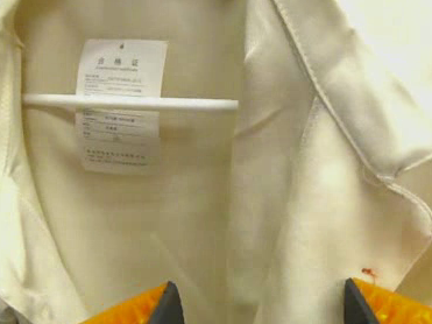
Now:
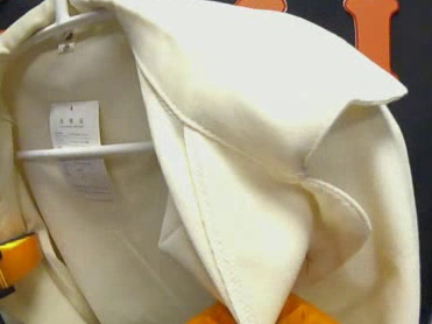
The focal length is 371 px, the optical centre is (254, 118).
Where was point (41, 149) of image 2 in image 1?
[62, 95]
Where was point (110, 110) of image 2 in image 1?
[178, 55]
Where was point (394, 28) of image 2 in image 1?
hidden
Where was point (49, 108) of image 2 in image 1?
[84, 44]
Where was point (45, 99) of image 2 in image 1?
[82, 31]
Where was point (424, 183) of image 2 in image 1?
hidden
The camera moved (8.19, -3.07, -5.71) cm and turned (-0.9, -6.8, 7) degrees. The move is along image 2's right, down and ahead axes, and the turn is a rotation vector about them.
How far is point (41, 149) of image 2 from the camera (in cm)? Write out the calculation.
Same point in image 1: (62, 95)
Lens distortion: too large to triangulate
Depth ≈ 26.2 cm
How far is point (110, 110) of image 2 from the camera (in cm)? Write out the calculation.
Same point in image 1: (178, 55)
Lens distortion: too large to triangulate
Depth ≈ 24.9 cm
